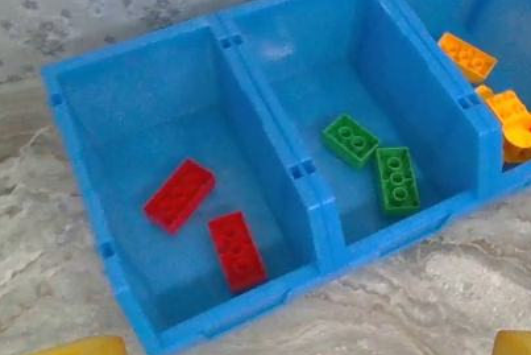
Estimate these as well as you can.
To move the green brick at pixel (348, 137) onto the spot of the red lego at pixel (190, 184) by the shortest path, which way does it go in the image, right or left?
Left.
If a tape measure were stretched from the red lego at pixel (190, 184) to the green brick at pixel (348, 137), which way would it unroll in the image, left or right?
Right.
